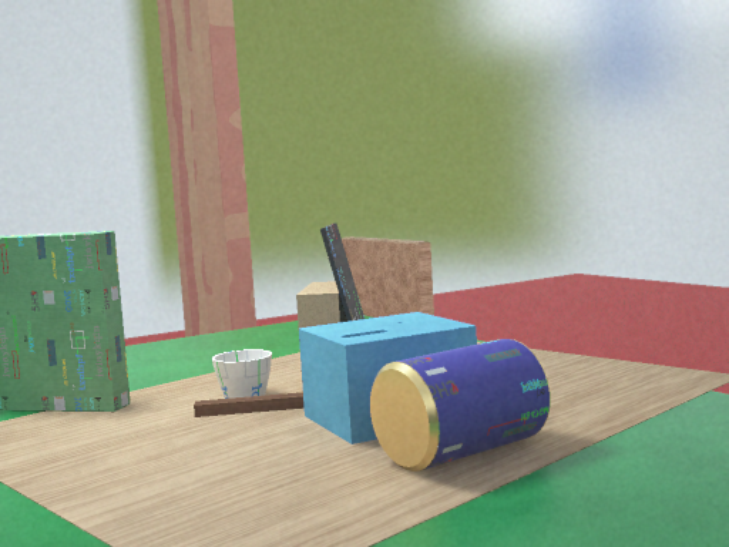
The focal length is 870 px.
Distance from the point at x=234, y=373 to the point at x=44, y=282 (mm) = 192
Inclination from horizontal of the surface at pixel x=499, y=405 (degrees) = 84
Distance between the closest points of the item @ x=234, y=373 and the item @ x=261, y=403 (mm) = 14
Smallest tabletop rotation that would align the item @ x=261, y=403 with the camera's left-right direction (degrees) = 6
